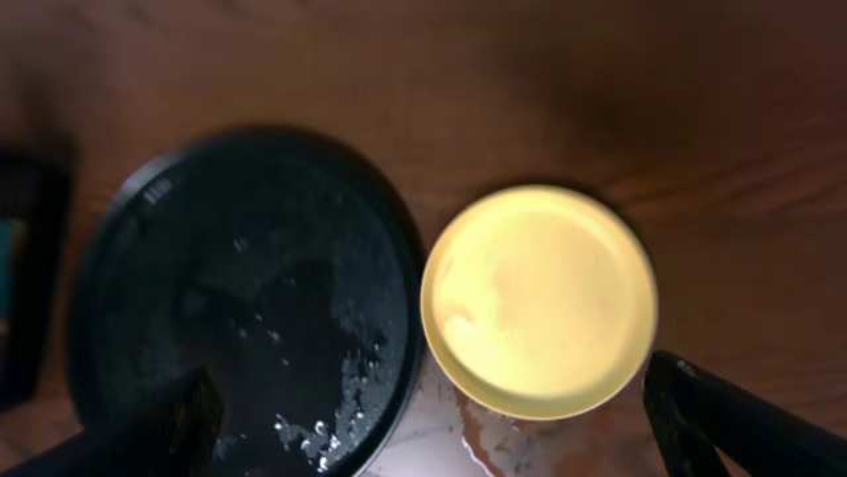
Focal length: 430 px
**Question:** Find the depth of the yellow plate at (539,286). Answer in a sentence.
**Answer:** The yellow plate at (539,286) appears at a camera distance of 373 mm.

**Question:** is the yellow plate at (539,286) thinner than 100 mm across
**Answer:** no

